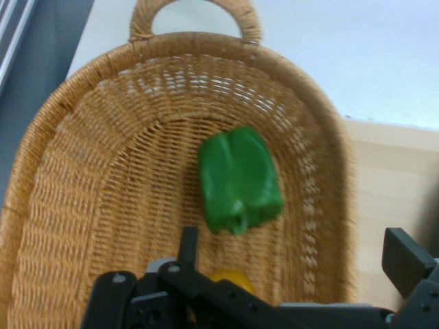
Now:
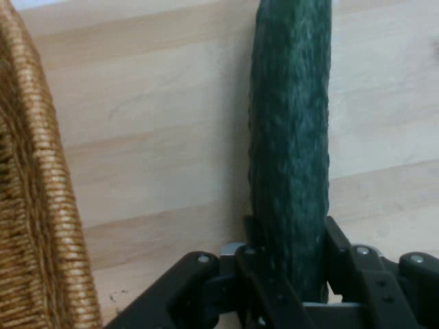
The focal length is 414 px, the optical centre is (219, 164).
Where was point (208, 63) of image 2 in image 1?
[425, 186]
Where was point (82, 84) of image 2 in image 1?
hidden
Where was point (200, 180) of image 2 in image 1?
hidden
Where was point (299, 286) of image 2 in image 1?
out of view
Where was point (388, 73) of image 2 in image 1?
out of view
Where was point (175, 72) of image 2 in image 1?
[400, 185]
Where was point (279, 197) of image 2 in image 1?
out of view
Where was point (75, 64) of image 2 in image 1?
hidden
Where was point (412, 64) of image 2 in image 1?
out of view
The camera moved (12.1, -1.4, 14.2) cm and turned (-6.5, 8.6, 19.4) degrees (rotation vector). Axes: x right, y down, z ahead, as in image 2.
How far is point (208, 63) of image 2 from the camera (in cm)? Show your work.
In image 1: (425, 186)
Lens distortion: small
Without the rotation = (425, 186) rotated by (6.5, -8.6, -19.4) degrees = (343, 84)
Shift in x = 343 − 208 = 135 px
Pixels from centre = 343 − 219 = 124 px
Depth = (focal length × move right − pixels from centre × move ahead) / shift = (414 × 12.1 − 124 × 14.2) / 135 = (5009.4 − 1760.8) / 135 = 3248.6 / 135 = 24.1 cm
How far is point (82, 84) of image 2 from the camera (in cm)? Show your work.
In image 1: hidden, so can't triangulate
Depth ≈ 24.6 cm
